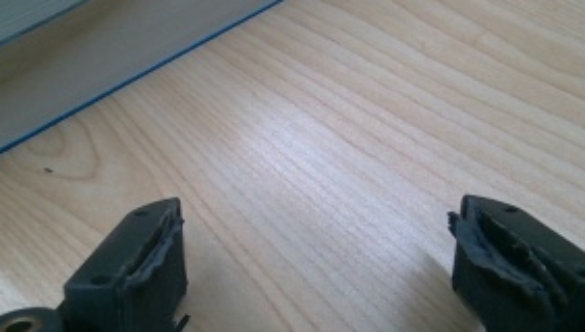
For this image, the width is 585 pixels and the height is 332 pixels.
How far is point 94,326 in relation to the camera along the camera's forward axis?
0.201 ft

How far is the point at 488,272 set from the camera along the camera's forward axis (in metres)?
0.08

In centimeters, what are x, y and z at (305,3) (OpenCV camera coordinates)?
(0.5, -5.7, 16.3)

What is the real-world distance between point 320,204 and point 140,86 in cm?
6.8

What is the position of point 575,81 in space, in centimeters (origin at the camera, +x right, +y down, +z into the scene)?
(8.9, -2.6, 14.6)

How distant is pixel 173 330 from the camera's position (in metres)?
0.09

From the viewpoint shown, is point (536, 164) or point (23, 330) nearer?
point (23, 330)

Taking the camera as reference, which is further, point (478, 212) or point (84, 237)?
point (84, 237)

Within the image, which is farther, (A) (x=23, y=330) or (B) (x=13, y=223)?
(B) (x=13, y=223)

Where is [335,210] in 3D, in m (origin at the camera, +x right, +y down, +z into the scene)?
(0.011, 0.012, 0.117)

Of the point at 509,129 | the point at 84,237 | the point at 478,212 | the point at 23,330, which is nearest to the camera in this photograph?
the point at 23,330

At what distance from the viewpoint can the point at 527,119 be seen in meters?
0.14

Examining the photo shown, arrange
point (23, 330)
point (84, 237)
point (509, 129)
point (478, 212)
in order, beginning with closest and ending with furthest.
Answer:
point (23, 330) < point (478, 212) < point (84, 237) < point (509, 129)

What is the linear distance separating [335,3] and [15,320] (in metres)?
0.14

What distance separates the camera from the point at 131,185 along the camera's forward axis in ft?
0.39

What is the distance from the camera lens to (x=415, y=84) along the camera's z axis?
0.470 ft

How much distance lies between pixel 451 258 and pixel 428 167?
0.03 m

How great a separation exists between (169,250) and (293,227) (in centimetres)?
4.2

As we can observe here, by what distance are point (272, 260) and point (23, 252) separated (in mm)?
61

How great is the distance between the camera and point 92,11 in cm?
11.6

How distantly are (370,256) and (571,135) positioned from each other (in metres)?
0.07

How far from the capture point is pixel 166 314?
0.08 meters

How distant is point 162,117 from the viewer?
133mm
